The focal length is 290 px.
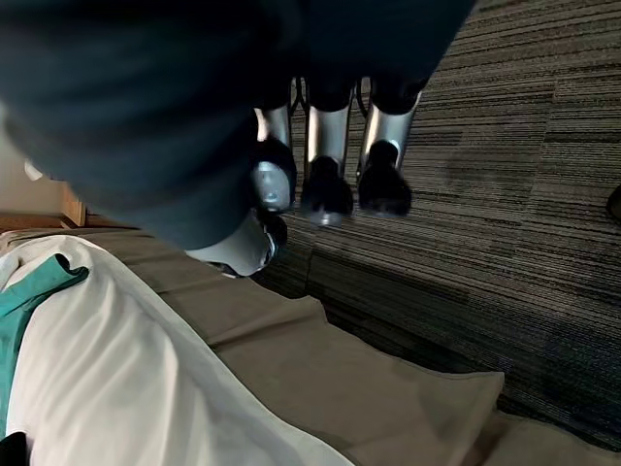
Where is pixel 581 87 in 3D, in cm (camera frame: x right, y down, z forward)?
(49.4, -27.7, 50.7)

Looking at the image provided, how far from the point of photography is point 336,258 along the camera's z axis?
0.843 meters

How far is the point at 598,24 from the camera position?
1.598 ft

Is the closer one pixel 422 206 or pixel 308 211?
pixel 308 211

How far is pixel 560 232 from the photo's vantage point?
533 mm

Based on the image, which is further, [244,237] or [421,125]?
[421,125]

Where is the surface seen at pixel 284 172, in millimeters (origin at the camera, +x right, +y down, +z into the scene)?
(-6, -23, 94)

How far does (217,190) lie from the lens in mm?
67

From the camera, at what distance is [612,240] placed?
48.7 cm

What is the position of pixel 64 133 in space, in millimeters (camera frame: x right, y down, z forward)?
(-39, -18, 48)

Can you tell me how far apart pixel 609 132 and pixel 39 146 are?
0.735 m

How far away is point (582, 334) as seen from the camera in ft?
1.682

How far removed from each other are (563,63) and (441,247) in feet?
1.307

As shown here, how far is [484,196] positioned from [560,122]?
173 mm

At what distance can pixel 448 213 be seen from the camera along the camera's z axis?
652mm

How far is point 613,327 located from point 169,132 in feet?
2.363

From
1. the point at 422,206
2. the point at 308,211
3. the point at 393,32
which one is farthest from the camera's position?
the point at 422,206

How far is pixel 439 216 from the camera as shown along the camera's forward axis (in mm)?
665

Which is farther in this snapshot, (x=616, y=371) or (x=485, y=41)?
(x=485, y=41)

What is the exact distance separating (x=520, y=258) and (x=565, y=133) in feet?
0.784

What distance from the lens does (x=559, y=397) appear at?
52.9 cm

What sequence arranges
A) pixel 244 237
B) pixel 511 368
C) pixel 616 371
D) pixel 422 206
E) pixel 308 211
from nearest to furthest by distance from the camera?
1. pixel 244 237
2. pixel 308 211
3. pixel 616 371
4. pixel 511 368
5. pixel 422 206

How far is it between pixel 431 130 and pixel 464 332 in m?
0.458
